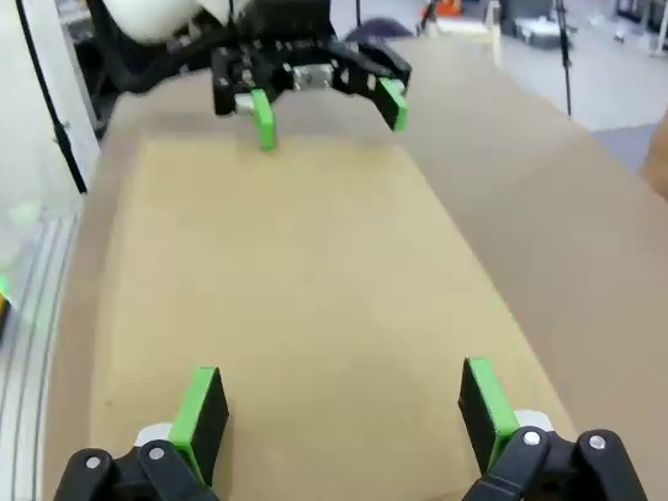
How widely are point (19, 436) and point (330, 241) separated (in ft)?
1.40

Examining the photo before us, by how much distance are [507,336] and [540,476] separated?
113mm

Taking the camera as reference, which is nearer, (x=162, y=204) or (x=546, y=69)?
(x=162, y=204)

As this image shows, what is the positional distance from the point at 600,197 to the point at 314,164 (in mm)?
294

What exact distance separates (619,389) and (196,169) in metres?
0.31

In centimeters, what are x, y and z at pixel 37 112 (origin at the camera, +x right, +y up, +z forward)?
(-107.2, 49.3, 131.1)

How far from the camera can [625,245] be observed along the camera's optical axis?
1.106 ft

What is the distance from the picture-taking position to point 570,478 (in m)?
0.09

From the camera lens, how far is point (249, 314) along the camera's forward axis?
0.19m

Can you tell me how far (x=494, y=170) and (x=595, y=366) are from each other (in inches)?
9.07

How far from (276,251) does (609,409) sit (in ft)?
0.75

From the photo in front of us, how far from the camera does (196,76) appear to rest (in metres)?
0.66

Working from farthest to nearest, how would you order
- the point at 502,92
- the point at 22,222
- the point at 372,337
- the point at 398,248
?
1. the point at 22,222
2. the point at 502,92
3. the point at 398,248
4. the point at 372,337

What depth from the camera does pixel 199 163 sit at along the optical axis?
0.28 meters

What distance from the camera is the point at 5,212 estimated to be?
0.55m

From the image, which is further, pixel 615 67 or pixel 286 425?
pixel 615 67

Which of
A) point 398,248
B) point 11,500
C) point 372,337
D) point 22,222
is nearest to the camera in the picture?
point 372,337

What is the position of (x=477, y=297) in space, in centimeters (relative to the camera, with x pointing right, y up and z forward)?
(7.1, -2.3, 21.2)

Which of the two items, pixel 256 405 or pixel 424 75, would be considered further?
pixel 424 75

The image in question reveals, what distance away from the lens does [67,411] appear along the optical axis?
261 millimetres

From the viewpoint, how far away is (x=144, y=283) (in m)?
0.20

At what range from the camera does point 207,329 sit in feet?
0.60

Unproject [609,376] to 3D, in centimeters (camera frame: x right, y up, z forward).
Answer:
(18.5, -8.5, 25.3)
